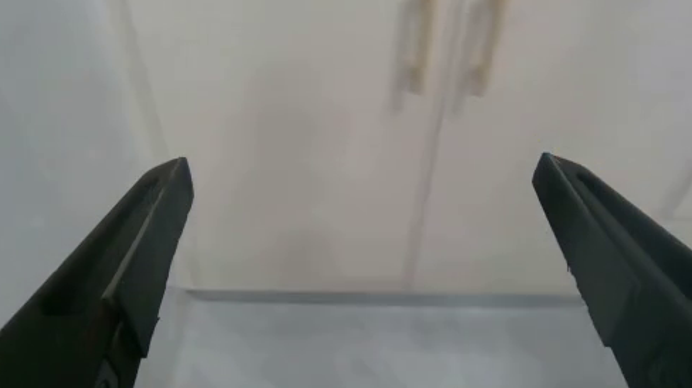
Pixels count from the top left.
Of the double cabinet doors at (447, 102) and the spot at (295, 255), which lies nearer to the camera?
It's the double cabinet doors at (447, 102).
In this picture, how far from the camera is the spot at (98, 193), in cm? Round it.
The spot at (98, 193) sits about 58 cm away.
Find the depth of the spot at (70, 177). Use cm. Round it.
Looks like 52 cm.
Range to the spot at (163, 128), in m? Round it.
Estimated at 0.65 m.
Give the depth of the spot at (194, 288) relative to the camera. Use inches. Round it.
I'd estimate 35 in.
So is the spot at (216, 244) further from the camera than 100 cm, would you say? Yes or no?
no
